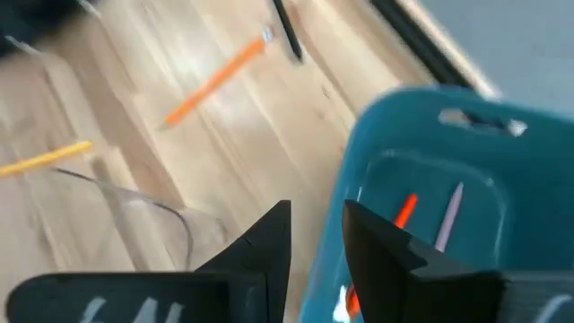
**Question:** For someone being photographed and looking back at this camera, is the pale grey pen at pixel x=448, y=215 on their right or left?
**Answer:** left

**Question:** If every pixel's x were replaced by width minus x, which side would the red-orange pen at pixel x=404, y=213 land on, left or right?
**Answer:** left

